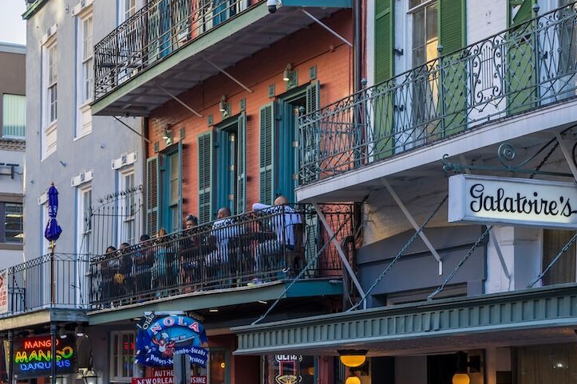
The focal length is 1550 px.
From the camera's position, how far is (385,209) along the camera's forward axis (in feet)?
65.8

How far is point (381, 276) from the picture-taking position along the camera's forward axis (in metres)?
19.6

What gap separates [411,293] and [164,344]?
4464mm

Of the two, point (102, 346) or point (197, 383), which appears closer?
point (197, 383)

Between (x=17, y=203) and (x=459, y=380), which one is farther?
(x=17, y=203)

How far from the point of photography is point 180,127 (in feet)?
90.3

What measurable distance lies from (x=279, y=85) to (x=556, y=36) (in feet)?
26.9

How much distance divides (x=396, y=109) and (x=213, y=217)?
720 centimetres

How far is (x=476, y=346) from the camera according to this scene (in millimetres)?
16880

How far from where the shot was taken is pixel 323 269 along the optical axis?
69.8ft

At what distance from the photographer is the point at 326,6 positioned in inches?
833

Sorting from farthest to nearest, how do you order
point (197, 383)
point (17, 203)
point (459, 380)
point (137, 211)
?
1. point (17, 203)
2. point (137, 211)
3. point (197, 383)
4. point (459, 380)

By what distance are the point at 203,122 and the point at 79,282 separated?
637 centimetres

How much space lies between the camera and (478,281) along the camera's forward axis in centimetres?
1789

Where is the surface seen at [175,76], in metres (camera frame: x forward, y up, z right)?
(26.14, 1.95, -1.89)

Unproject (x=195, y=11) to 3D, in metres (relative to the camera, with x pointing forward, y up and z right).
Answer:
(25.40, 2.96, -1.53)

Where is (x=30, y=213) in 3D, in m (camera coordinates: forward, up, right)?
(36.25, -0.51, -6.01)

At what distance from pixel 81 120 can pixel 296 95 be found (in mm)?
11125

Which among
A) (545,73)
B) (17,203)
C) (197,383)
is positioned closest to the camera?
(545,73)

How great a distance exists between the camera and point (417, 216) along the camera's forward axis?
754 inches

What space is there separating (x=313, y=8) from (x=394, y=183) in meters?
3.27

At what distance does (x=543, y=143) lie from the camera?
15806mm

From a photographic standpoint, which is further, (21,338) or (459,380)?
(21,338)
